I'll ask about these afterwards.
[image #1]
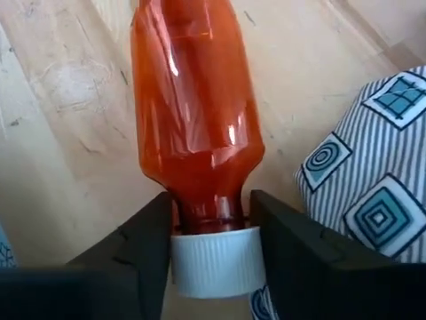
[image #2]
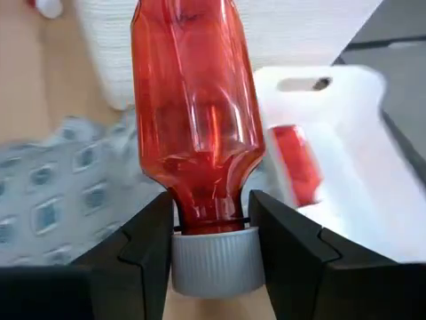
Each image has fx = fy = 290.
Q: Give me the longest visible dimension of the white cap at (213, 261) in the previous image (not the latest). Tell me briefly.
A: 27 millimetres or so.
